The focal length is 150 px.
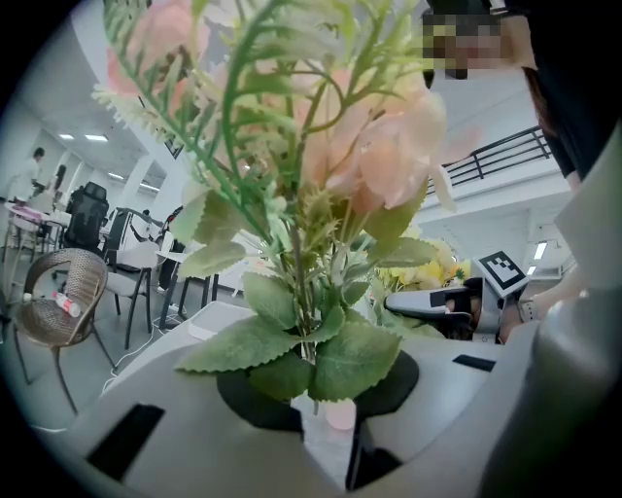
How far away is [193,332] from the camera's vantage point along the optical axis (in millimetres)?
248

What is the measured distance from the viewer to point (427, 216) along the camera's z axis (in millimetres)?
2328
